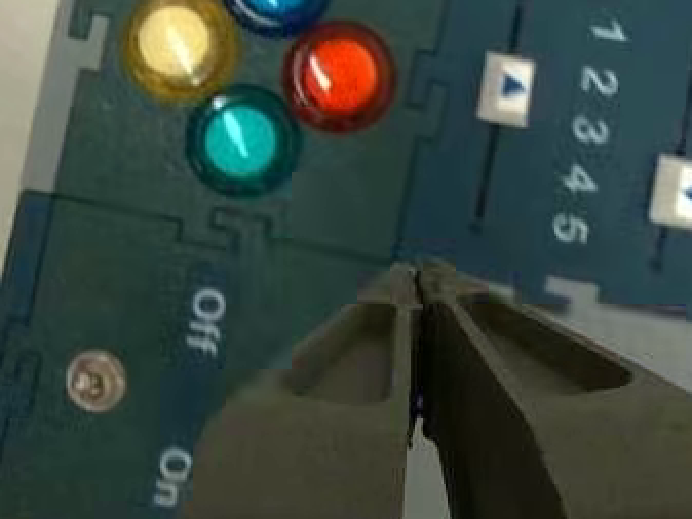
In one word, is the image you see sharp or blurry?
Blurry
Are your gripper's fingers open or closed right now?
Closed, or nearly so
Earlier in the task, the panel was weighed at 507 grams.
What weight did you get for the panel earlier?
507 grams
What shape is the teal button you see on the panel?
Round
Is the red dome button at (339, 76) more than 50 mm wide, edge to edge? Return JSON.
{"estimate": false}
